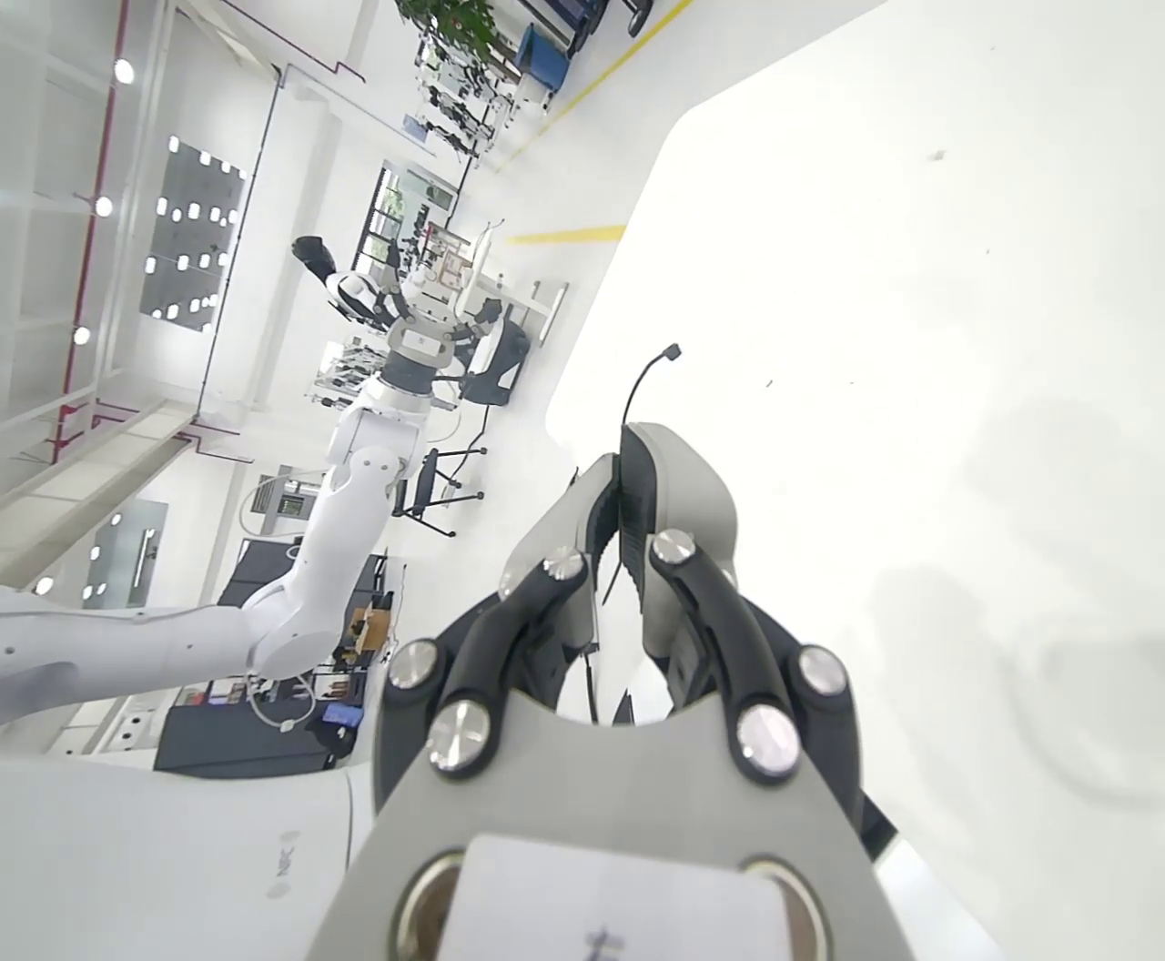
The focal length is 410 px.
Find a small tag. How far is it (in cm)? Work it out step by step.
Position in the image: (528, 899)
Edge pixels: (454, 898), (781, 898)
Apparent span = 781 − 454 = 327 px
True span ≈ 3.5 cm
Distance from the camera = focal length × true span / apparent span = 410 × 3.5 / 327 = 4.4 cm
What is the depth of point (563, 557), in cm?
8.8
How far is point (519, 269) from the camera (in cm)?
384.6
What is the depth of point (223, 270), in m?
5.398
